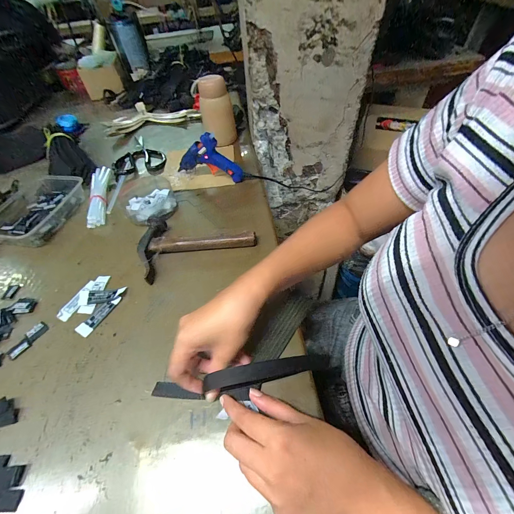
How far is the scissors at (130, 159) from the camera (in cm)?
62.4
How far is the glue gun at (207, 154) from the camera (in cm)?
50.1
